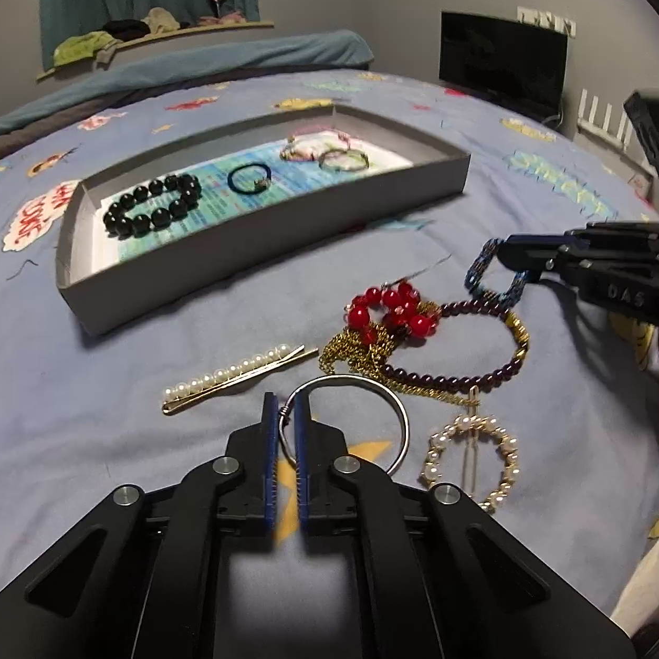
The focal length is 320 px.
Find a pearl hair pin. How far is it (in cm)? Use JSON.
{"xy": [178, 397], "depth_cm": 12.1}
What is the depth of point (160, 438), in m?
0.110
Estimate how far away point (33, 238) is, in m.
0.231
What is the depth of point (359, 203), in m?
0.180
